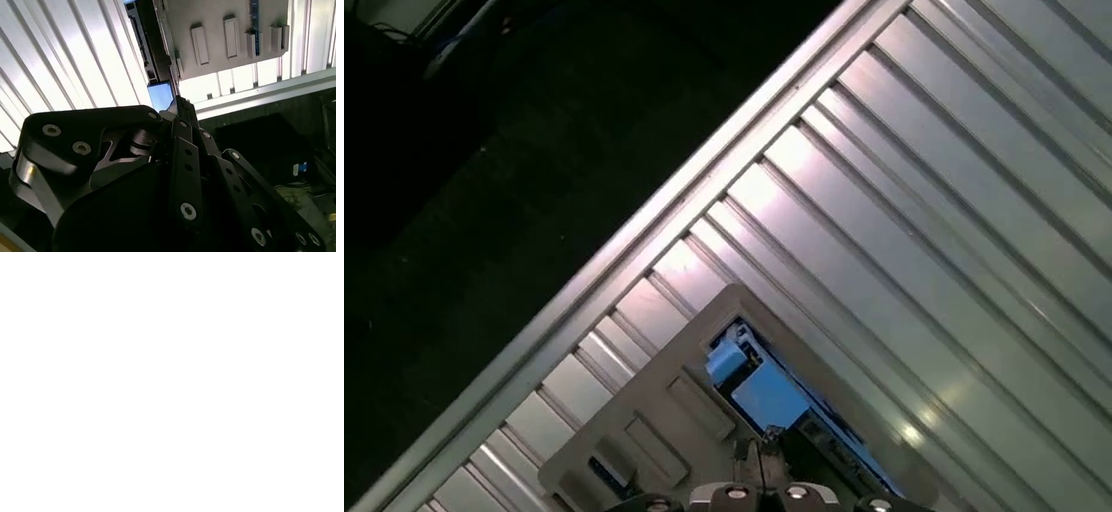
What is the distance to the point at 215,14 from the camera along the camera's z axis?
28.5cm

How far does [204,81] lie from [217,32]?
0.260 ft

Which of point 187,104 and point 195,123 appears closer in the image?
point 195,123

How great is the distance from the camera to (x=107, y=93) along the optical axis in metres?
0.356

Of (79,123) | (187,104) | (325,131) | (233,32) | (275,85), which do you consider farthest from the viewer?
(325,131)

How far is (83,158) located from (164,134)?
2.06 inches

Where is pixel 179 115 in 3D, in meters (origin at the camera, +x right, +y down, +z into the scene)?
(0.008, -0.006, 0.137)

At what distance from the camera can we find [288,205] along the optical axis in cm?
9.6

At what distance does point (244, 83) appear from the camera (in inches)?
13.75

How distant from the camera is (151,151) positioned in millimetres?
110

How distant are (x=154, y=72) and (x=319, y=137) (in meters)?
1.487

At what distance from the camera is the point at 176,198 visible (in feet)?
0.219

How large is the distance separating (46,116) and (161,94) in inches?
4.69

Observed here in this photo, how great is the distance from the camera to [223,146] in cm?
128.2

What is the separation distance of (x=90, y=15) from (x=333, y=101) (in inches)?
50.84

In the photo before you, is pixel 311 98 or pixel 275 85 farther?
pixel 311 98

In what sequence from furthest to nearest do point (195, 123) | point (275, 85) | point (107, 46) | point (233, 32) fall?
point (275, 85) → point (107, 46) → point (233, 32) → point (195, 123)

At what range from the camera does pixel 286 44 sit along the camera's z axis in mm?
287

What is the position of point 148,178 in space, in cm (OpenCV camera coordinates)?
(-0.7, 2.1, 8.0)

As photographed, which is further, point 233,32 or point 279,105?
point 279,105

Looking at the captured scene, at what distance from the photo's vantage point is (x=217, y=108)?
0.376 meters

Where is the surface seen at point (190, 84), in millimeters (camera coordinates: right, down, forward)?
(39, -68, 349)

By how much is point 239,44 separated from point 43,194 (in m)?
0.311
